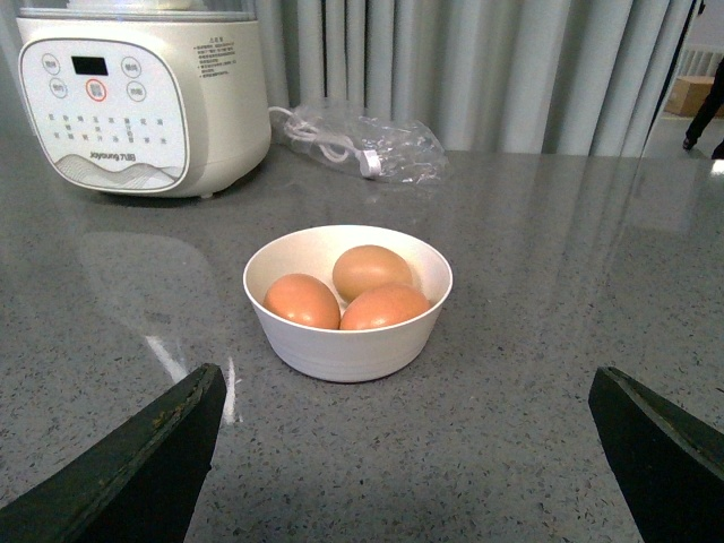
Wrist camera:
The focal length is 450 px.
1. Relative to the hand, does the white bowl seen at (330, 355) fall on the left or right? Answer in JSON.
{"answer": "left"}
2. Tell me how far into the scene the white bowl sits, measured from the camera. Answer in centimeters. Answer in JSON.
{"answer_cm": 22}
